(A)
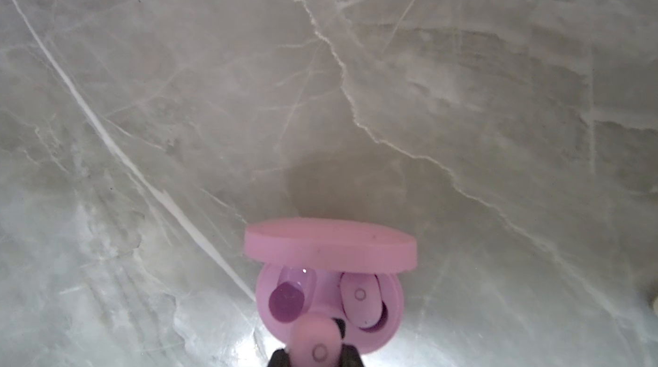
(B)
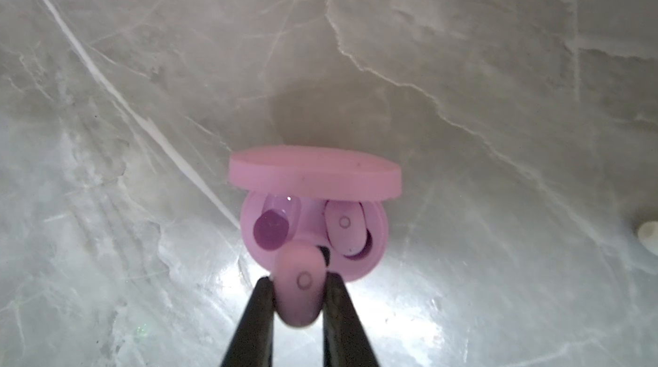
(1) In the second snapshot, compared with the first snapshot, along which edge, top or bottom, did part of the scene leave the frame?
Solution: Top.
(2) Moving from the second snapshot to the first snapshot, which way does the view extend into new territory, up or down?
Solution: Up.
